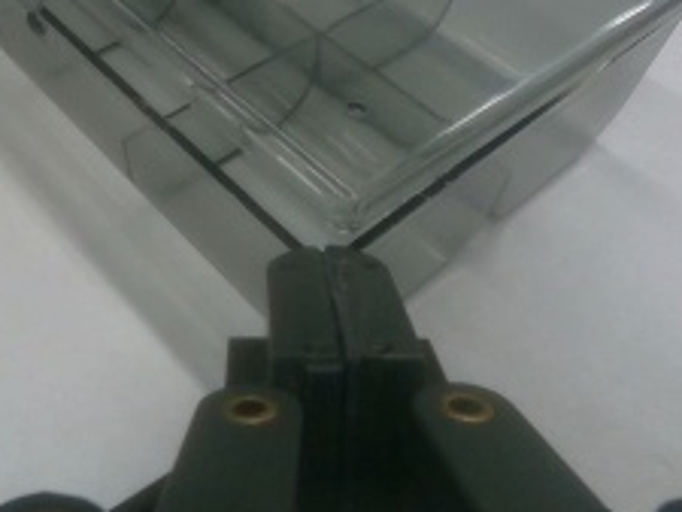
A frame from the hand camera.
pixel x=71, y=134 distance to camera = 17.6 cm
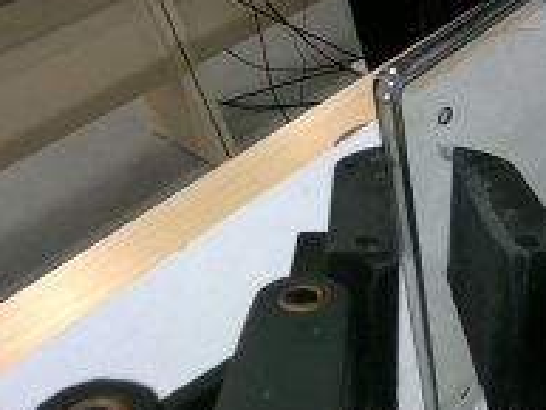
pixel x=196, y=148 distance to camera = 194.3 cm
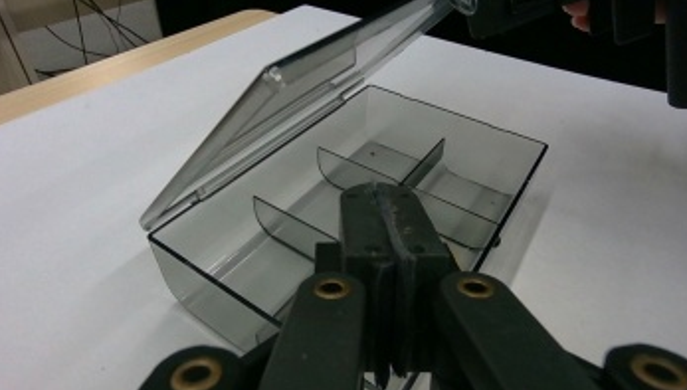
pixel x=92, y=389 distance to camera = 17.6 cm
